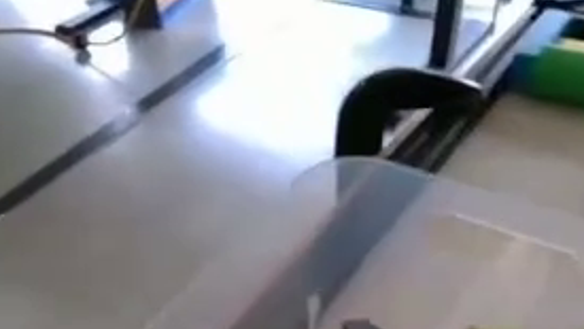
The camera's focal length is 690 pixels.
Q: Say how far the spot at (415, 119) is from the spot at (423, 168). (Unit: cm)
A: 4.7 cm
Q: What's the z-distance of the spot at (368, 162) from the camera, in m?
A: 0.272 m
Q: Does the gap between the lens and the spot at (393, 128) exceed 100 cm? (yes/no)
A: No
